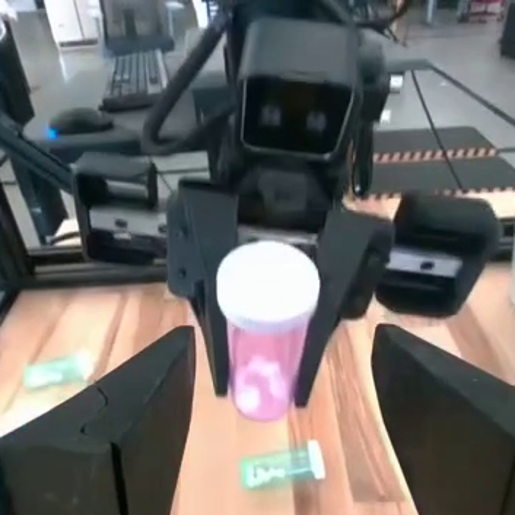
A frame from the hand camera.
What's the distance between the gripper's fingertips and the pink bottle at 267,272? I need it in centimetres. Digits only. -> 2
